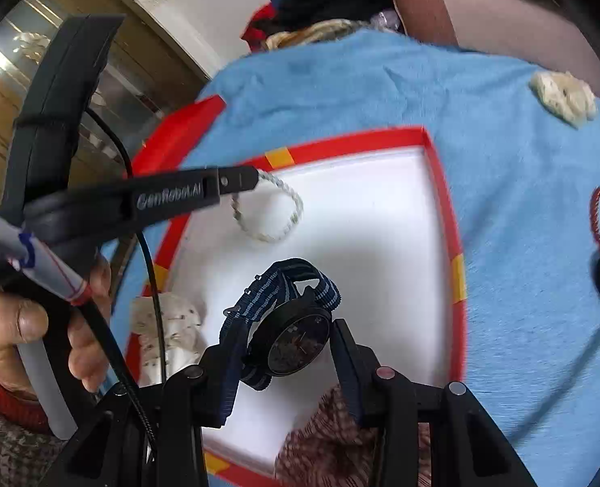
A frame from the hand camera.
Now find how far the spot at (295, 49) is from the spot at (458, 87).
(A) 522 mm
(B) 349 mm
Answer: (B) 349 mm
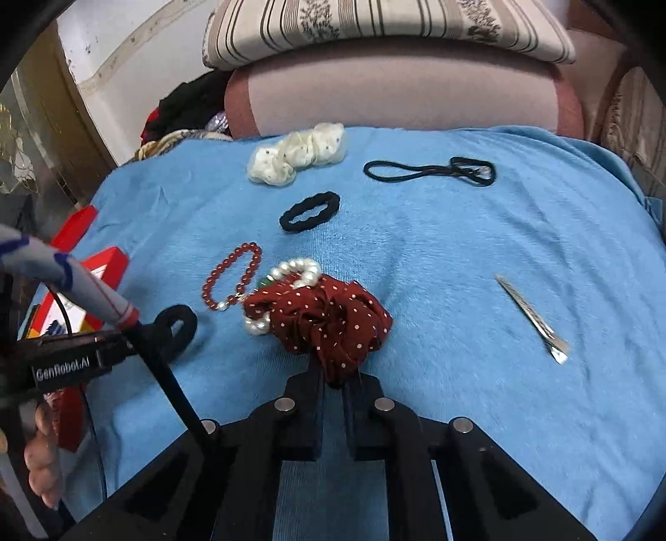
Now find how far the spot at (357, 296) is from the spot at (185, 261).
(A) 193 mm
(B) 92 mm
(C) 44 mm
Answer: (A) 193 mm
